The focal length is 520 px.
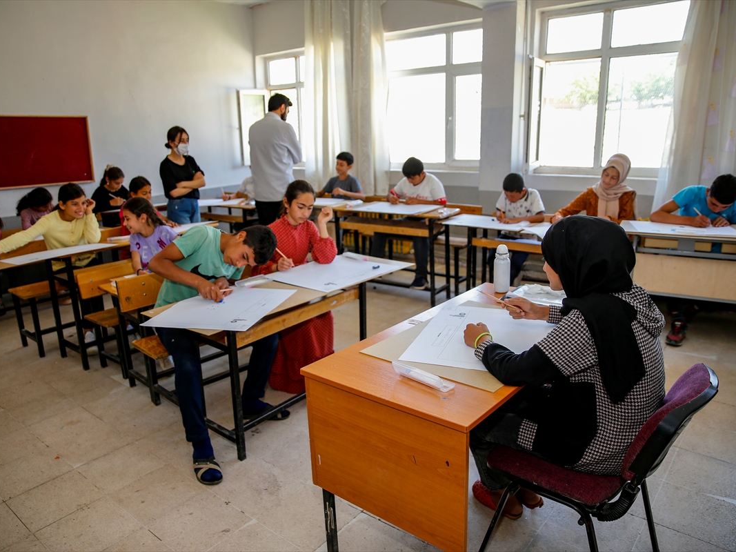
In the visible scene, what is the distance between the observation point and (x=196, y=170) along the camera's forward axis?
4.82 meters

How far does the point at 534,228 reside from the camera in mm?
3695

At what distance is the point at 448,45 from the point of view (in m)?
5.91

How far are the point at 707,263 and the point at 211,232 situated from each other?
3025mm

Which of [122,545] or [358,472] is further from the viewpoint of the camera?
[122,545]

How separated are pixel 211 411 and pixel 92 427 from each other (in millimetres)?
588

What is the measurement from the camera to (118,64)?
5831mm

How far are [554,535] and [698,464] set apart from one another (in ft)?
2.74

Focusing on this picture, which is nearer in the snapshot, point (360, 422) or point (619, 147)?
point (360, 422)

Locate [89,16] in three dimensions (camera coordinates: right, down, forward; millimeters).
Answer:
(-3010, -2797, 5494)

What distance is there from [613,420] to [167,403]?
7.49 ft

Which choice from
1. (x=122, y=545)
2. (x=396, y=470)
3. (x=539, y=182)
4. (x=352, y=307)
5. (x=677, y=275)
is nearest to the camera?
(x=396, y=470)

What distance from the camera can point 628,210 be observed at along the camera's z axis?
395cm

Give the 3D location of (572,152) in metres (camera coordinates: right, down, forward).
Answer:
(2.09, -1.27, 5.38)

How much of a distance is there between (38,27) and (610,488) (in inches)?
245

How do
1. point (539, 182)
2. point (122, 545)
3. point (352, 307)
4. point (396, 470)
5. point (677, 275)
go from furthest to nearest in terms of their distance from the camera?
point (539, 182)
point (352, 307)
point (677, 275)
point (122, 545)
point (396, 470)

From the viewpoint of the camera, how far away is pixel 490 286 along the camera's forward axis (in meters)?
2.26

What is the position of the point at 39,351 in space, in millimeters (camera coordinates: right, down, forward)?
(-2242, 516, 3461)

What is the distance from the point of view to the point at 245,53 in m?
7.31

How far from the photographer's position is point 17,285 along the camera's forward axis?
4.89 meters

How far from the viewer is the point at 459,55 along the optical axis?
5.87 metres

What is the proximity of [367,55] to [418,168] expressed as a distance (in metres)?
2.11

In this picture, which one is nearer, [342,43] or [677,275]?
[677,275]
